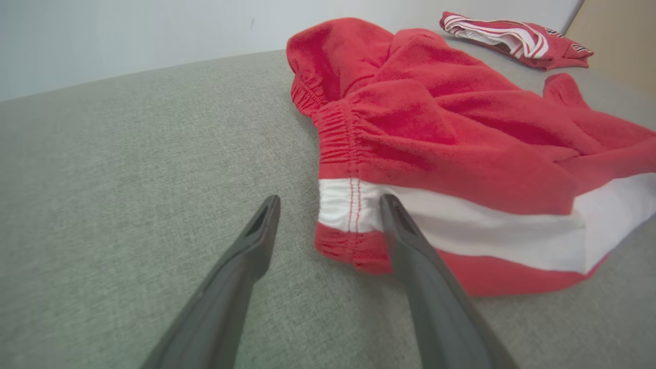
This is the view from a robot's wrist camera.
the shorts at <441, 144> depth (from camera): 105 mm.
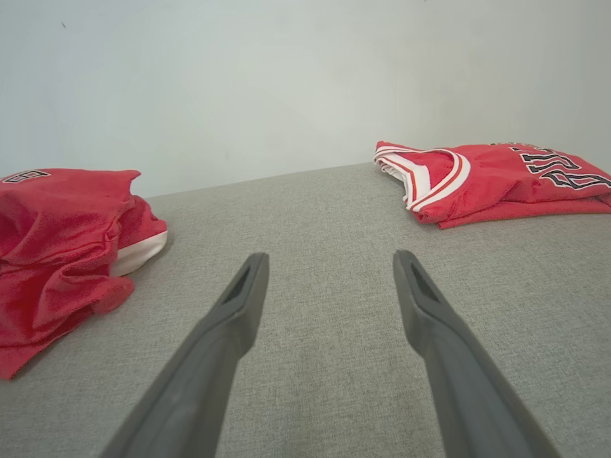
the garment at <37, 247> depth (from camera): 222 mm.
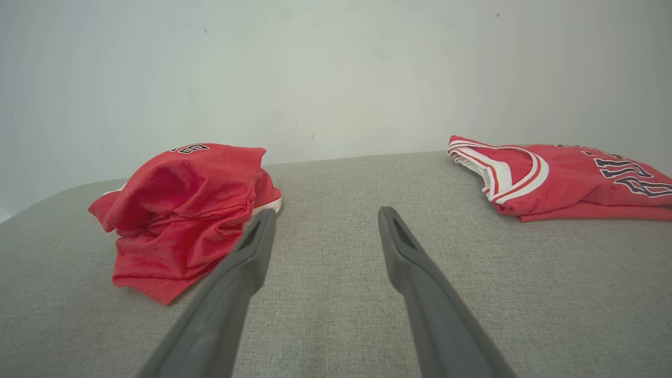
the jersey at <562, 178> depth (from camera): 254 mm.
